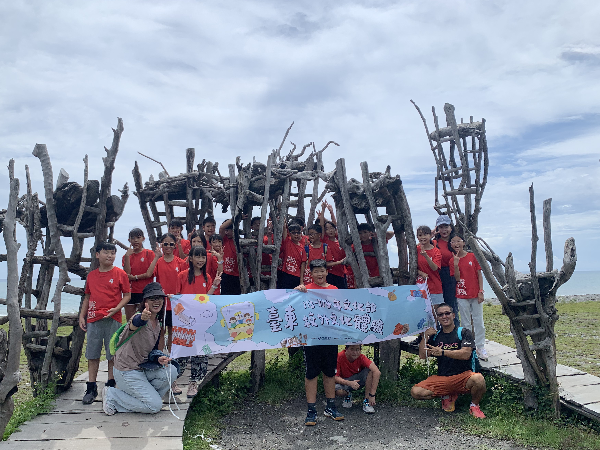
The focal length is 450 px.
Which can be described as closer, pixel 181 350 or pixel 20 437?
pixel 20 437

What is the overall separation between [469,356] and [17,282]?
17.5 ft

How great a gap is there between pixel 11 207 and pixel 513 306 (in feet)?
19.2

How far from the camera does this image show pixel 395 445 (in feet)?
16.8

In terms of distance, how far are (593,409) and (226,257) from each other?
5.22 meters

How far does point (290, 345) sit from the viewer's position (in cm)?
590

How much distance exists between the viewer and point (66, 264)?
5703mm

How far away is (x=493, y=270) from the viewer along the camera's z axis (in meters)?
5.79

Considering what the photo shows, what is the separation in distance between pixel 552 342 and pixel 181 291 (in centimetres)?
466

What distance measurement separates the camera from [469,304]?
22.2ft

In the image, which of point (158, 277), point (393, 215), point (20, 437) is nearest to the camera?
point (20, 437)

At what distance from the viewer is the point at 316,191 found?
8271 mm

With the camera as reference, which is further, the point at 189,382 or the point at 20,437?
the point at 189,382

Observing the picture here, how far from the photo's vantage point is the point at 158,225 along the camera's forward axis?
837cm

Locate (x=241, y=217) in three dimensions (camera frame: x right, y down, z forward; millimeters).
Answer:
(-944, -116, 7247)

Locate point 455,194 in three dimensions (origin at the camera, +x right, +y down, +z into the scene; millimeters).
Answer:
(2999, -586, 8814)

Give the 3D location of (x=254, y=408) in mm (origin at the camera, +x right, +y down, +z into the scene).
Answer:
(-665, 2681, 6547)

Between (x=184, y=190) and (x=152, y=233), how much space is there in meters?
1.00

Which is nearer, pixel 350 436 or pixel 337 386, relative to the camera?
pixel 350 436

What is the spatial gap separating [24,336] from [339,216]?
188 inches

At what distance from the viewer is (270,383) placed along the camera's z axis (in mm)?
7312

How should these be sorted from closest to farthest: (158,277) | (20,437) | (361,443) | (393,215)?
(20,437)
(361,443)
(158,277)
(393,215)

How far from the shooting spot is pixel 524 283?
18.3ft
